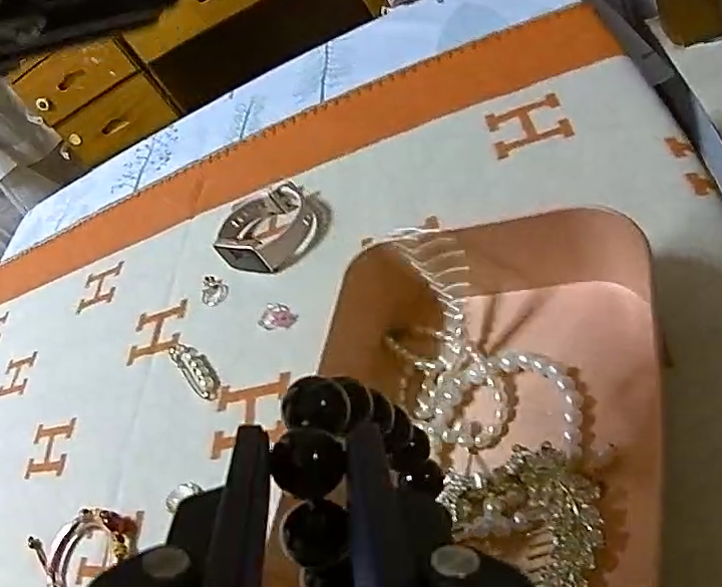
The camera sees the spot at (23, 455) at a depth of 383 mm.
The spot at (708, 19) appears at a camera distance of 791 mm.
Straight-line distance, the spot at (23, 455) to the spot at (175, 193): 250 mm.
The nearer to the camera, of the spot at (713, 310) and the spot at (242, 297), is the spot at (713, 310).
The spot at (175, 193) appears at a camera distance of 502 mm.
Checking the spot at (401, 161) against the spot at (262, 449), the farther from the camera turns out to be the spot at (401, 161).
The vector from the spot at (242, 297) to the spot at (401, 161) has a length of 129 mm.
